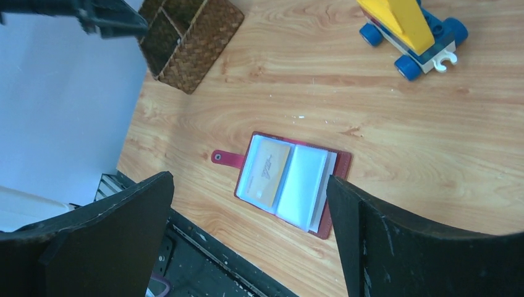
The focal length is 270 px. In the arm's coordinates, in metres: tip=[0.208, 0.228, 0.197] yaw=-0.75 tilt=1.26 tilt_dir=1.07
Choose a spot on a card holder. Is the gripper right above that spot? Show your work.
Card holder: pixel (301, 162)
Spot straight below the gripper: (361, 201)
Gap right in the image ≈ -0.065 m
Gap up in the image ≈ 0.051 m
Image right, in the arm's axes = (cos(yaw), sin(yaw)) = (cos(-0.75), sin(-0.75)) = (0.732, -0.682)
Image up, in the arm's axes = (-sin(yaw), cos(yaw)) = (0.682, 0.732)
Move = gap right × image right + gap up × image up = -0.065 × (0.732, -0.682) + 0.051 × (0.682, 0.732) = (-0.013, 0.082) m
Goal = tip + move = (0.208, 0.228) + (-0.013, 0.082) = (0.195, 0.310) m
Length of the move = √((-0.013)² + 0.082²) = 0.083 m
Lined up (within 0.02 m)? 0.083 ≥ 0.02, so no
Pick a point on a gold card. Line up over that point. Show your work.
Gold card: pixel (270, 161)
Spot straight below the gripper: (361, 201)
Gap right in the image ≈ -0.116 m
Gap up in the image ≈ 0.061 m
Image right, in the arm's axes = (cos(yaw), sin(yaw)) = (cos(-0.75), sin(-0.75)) = (0.732, -0.682)
Image up, in the arm's axes = (-sin(yaw), cos(yaw)) = (0.682, 0.732)
Move = gap right × image right + gap up × image up = -0.116 × (0.732, -0.682) + 0.061 × (0.682, 0.732) = (-0.043, 0.124) m
Goal = tip + move = (0.208, 0.228) + (-0.043, 0.124) = (0.165, 0.352) m
Length of the move = √((-0.043)² + 0.124²) = 0.131 m
Already lined up (within 0.02 m)? 0.131 ≥ 0.02, so no
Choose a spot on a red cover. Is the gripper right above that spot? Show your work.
Red cover: pixel (222, 158)
Spot straight below the gripper: (361, 201)
Gap right in the image ≈ -0.190 m
Gap up in the image ≈ 0.075 m
Image right, in the arm's axes = (cos(yaw), sin(yaw)) = (cos(-0.75), sin(-0.75)) = (0.732, -0.682)
Image up, in the arm's axes = (-sin(yaw), cos(yaw)) = (0.682, 0.732)
Move = gap right × image right + gap up × image up = -0.190 × (0.732, -0.682) + 0.075 × (0.682, 0.732) = (-0.088, 0.184) m
Goal = tip + move = (0.208, 0.228) + (-0.088, 0.184) = (0.120, 0.412) m
Length of the move = √((-0.088)² + 0.184²) = 0.204 m
Lined up (within 0.02 m)? 0.204 ≥ 0.02, so no
